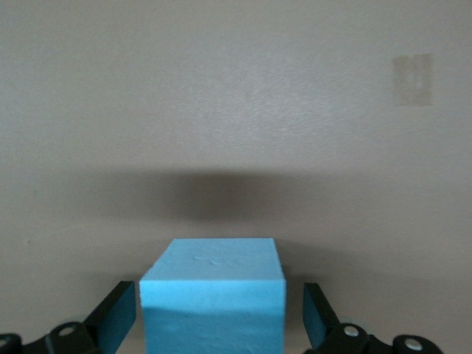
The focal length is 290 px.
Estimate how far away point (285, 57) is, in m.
0.148
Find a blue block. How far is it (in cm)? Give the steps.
Position in the image: (214, 291)
Endpoints: (141, 296), (285, 296)
Size in the image = 285 - 141 = 144 px
Real size ≈ 5.9 cm
Depth = focal length * real size / size in the image = 290 * 5.9 / 144 = 11.9 cm
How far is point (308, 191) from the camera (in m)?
0.158
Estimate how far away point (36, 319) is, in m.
0.173
